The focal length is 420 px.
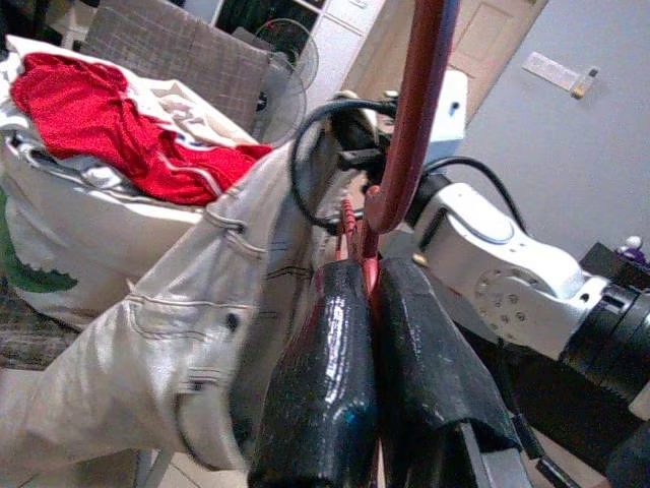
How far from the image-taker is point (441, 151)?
292 millimetres

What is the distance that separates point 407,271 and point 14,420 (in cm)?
59.0

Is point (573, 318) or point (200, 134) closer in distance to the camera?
point (573, 318)

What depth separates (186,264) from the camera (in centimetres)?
41.5

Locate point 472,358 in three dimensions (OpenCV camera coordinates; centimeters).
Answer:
(2.3, 1.9, 6.6)

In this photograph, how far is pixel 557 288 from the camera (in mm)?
240

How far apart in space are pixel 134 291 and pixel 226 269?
12.2 centimetres

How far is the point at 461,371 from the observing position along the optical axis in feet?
0.202

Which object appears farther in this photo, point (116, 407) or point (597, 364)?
point (116, 407)

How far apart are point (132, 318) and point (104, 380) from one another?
0.232 ft

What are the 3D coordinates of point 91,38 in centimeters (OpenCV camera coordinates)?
(-48.6, -42.0, 84.4)

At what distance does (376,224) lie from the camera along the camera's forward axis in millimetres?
84

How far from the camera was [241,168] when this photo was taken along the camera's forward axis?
67.2cm

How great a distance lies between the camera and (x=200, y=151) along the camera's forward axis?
70.0cm

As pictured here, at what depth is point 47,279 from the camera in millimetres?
587

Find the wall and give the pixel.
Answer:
[553,71]

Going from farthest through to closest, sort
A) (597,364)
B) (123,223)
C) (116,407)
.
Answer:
1. (123,223)
2. (116,407)
3. (597,364)

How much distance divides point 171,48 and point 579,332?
0.958 m
